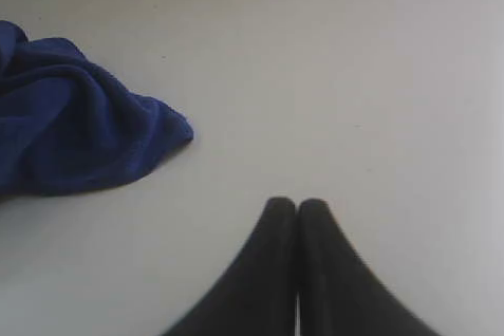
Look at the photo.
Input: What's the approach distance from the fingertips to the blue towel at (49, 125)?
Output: 22.3 centimetres
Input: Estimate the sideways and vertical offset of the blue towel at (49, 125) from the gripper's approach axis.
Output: left 16.2 centimetres; down 6.3 centimetres
